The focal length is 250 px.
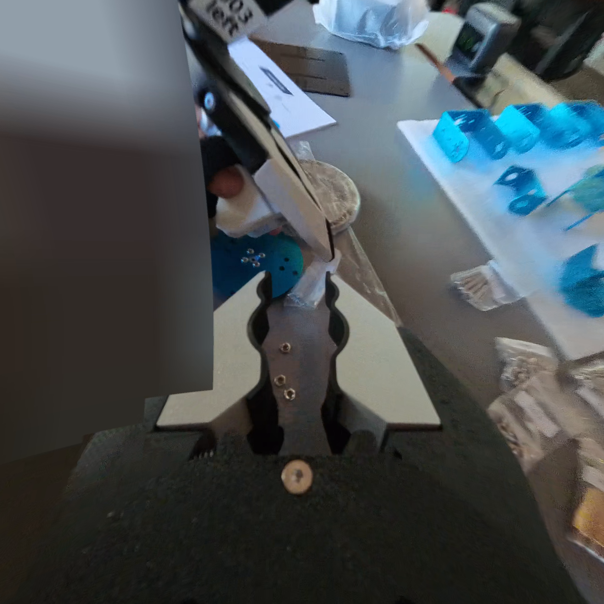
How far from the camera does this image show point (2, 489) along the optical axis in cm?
13.1

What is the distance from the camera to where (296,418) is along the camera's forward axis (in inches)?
6.22

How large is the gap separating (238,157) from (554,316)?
0.266 metres

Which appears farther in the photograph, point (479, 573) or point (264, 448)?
point (264, 448)

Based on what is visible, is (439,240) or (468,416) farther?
(439,240)

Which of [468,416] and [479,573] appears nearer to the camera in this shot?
[479,573]

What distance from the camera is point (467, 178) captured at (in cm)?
28.2

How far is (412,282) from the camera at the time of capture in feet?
0.701

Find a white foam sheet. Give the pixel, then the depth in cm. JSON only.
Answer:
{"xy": [425, 147], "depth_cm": 30.3}

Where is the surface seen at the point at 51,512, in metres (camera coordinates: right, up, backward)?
(-0.127, -0.107, -0.128)

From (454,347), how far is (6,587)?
0.277 meters

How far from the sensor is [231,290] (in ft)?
0.618

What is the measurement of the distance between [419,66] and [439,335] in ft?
1.546

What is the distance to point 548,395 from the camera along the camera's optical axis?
0.575ft

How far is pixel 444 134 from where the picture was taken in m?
0.296

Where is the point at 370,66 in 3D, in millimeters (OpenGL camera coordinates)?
(106, 366, -394)

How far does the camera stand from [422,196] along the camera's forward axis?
0.267 m

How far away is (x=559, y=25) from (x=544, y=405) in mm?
1867

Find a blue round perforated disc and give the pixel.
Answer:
(261, 265)

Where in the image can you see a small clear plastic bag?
(313, 283)
